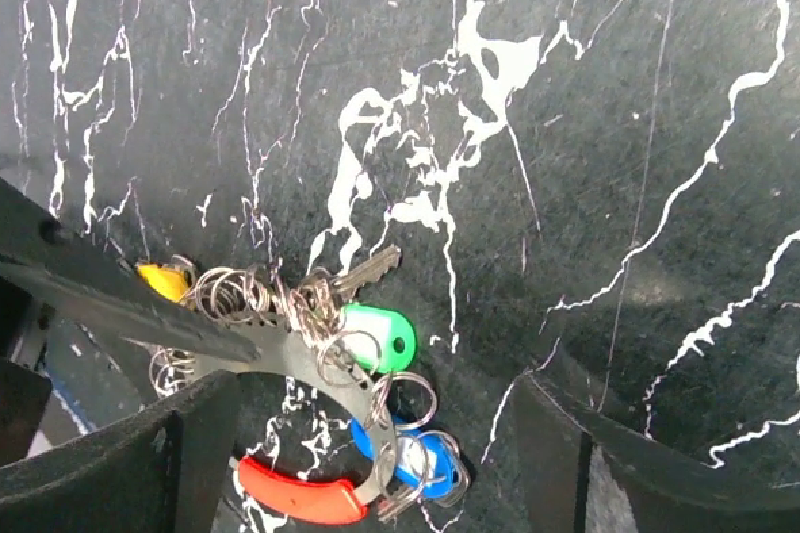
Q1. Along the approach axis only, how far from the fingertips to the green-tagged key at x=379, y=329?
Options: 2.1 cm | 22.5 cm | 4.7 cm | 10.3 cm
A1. 4.7 cm

